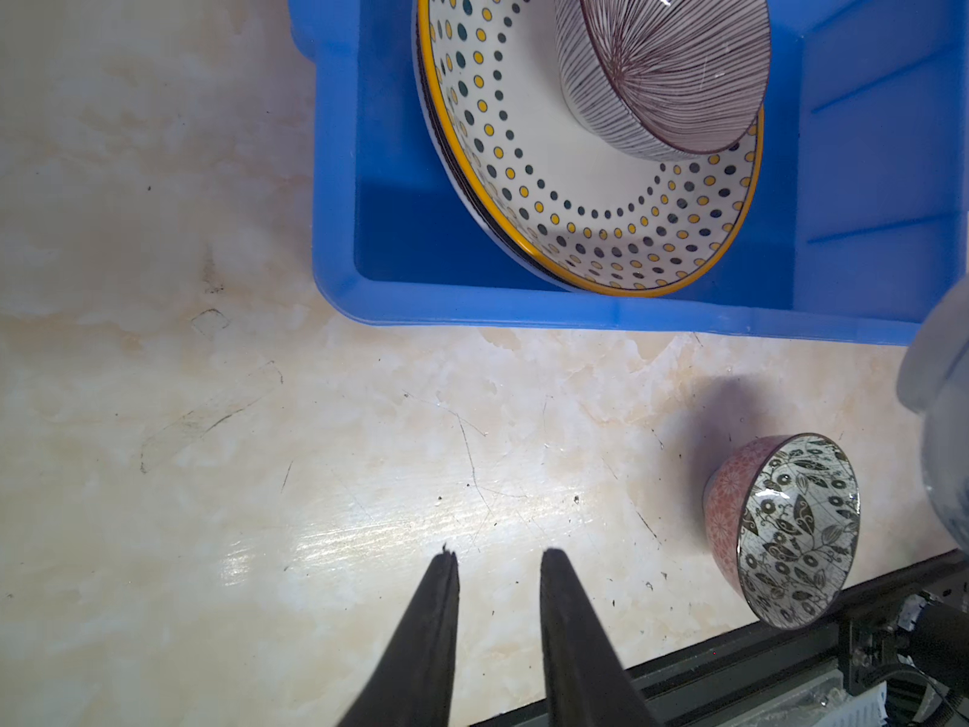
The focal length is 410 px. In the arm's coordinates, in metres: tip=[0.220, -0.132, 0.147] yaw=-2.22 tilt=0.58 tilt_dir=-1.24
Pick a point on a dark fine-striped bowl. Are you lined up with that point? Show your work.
Dark fine-striped bowl: pixel (661, 64)
Spot straight below the gripper: (403, 447)
Gap right in the picture ≈ 0.127 m
Gap up in the picture ≈ 0.193 m
Picture right, in the arm's axes = (cos(yaw), sin(yaw)) = (cos(-2.22), sin(-2.22)) = (-0.605, -0.797)
Picture up, in the arm's axes = (-sin(yaw), cos(yaw)) = (0.797, -0.605)
Move = gap right × picture right + gap up × picture up = 0.127 × (-0.605, -0.797) + 0.193 × (0.797, -0.605) = (0.077, -0.218) m
Goal = tip + move = (0.220, -0.132) + (0.077, -0.218) = (0.297, -0.350) m
Distance to move = √(0.077² + (-0.218)²) = 0.231 m
Lined up (within 0.02 m)? 0.231 ≥ 0.02, so no
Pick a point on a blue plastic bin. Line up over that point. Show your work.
Blue plastic bin: pixel (842, 261)
Spot straight below the gripper: (403, 447)
Gap right in the picture ≈ 0.311 m
Gap up in the picture ≈ 0.112 m
Picture right, in the arm's axes = (cos(yaw), sin(yaw)) = (cos(-2.22), sin(-2.22)) = (-0.605, -0.797)
Picture up, in the arm's axes = (-sin(yaw), cos(yaw)) = (0.797, -0.605)
Move = gap right × picture right + gap up × picture up = 0.311 × (-0.605, -0.797) + 0.112 × (0.797, -0.605) = (-0.099, -0.316) m
Goal = tip + move = (0.220, -0.132) + (-0.099, -0.316) = (0.121, -0.448) m
Distance to move = √((-0.099)² + (-0.316)²) = 0.331 m
Lined up already (within 0.02 m)? 0.331 ≥ 0.02, so no
